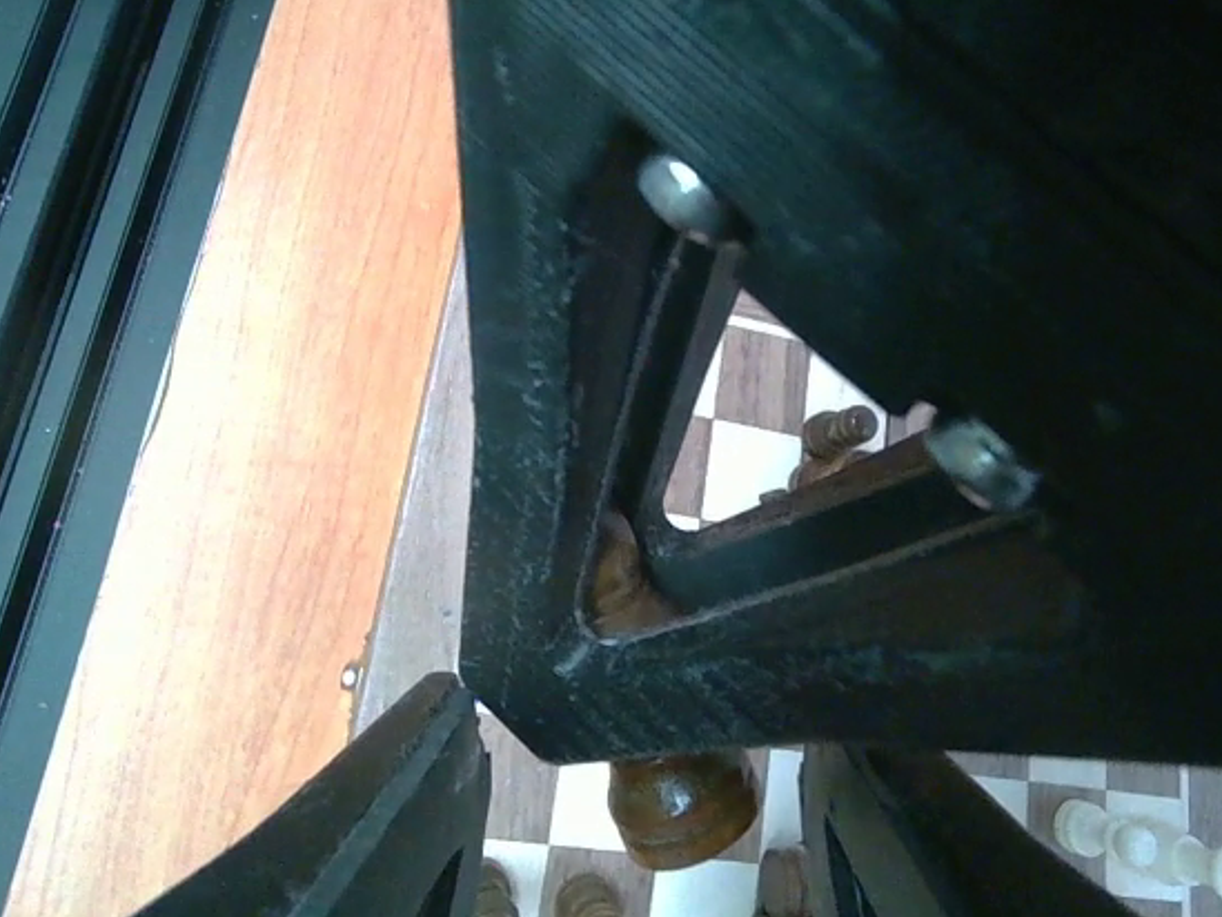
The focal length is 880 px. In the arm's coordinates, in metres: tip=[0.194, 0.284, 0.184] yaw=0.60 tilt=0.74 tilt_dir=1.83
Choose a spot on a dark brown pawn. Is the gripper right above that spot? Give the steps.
Dark brown pawn: at (586, 904)
Where the gripper would land: (644, 712)
Error right in the picture ~ 0.028 m (measured parallel to the ground, though from here the point appears left of the landing spot)
Error up in the picture ~ -0.059 m
Picture right, in the arm's axes = (cos(yaw), sin(yaw)) = (cos(0.60), sin(0.60)) = (0.825, 0.565)
Picture up, in the arm's axes = (-sin(yaw), cos(yaw)) = (-0.565, 0.825)
Move = error right * picture right + error up * picture up = 0.028 * (0.825, 0.565) + (-0.059) * (-0.565, 0.825) = (0.056, -0.033) m
Target = tip + move = (0.194, 0.284) + (0.056, -0.033) = (0.250, 0.251) m
Distance to move = sqrt(0.056**2 + (-0.033)**2) = 0.065 m
Lined up (within 0.02 m)? 0.065 >= 0.02, so no
